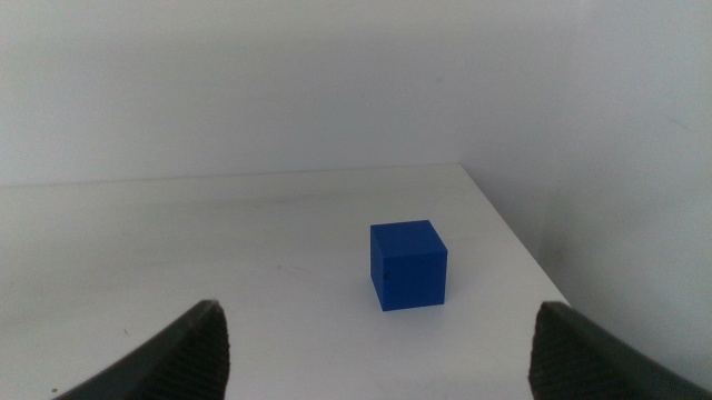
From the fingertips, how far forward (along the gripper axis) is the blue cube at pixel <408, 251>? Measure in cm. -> approximately 24.6 cm
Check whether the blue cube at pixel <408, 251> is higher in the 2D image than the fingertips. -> yes
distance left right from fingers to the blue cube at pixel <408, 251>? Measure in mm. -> 32 mm to the right
